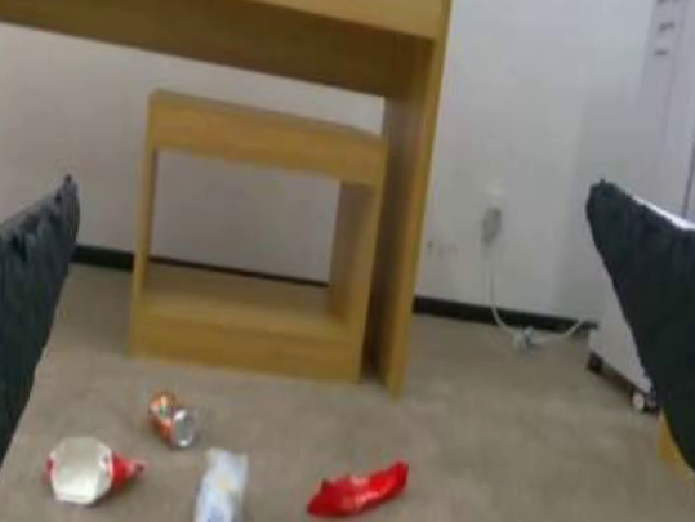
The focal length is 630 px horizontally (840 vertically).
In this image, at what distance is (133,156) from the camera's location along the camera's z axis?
1973mm

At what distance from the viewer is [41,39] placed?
1861 millimetres

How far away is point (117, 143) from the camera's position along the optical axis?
1.957 metres

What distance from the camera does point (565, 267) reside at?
235.6 centimetres

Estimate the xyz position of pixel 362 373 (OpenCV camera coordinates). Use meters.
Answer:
(0.036, 0.221, 1.676)

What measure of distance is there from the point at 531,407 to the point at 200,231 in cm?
108.2

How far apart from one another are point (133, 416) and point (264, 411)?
0.286 metres

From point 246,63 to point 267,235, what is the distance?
1.698ft

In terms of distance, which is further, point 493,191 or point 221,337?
point 493,191

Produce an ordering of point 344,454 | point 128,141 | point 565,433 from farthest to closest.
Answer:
1. point 128,141
2. point 565,433
3. point 344,454

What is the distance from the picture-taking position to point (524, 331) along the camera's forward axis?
2.318m

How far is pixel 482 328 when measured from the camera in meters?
2.261

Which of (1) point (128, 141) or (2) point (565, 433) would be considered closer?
(2) point (565, 433)

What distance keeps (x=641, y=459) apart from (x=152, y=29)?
58.45 inches

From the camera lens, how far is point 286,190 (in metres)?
2.082

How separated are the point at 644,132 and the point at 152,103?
141.6 cm

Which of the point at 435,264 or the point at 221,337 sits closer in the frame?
the point at 221,337

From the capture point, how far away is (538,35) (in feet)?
7.187

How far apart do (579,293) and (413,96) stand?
1.130 m

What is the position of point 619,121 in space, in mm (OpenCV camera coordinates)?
(967, -378, 2313)

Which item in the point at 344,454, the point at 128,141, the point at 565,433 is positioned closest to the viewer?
the point at 344,454

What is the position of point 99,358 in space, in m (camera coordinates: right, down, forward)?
(-0.582, 0.173, 1.425)

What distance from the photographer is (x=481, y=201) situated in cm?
224.3
